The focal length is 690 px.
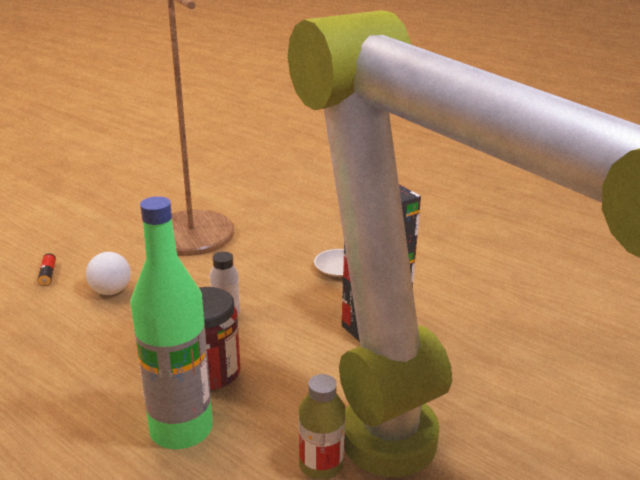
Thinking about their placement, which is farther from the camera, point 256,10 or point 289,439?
point 256,10

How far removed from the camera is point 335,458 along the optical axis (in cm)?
76.2

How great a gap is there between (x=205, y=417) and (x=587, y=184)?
0.505m

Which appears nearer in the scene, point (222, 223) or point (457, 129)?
point (457, 129)

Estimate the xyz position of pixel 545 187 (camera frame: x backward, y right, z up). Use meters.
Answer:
(-1.458, 0.475, 0.111)

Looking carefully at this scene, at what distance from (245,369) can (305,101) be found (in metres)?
0.403

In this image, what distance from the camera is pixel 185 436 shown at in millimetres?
800

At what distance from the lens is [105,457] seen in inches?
31.31

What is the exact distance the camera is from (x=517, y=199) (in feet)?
4.611

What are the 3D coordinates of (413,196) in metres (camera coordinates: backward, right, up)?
(-0.888, 0.120, 0.056)

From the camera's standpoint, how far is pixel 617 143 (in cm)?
51.8

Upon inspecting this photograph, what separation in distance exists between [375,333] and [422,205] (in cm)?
68.4

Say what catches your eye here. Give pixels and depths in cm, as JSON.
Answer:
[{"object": "battery", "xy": [46, 269], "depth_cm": 111.1}, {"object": "bottle", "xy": [321, 429], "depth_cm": 73.4}]

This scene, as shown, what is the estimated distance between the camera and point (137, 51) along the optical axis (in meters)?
2.405

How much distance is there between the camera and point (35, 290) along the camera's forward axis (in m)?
1.095

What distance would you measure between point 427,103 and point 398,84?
0.035m

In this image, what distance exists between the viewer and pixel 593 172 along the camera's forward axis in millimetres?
527

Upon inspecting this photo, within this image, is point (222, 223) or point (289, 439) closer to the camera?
point (289, 439)
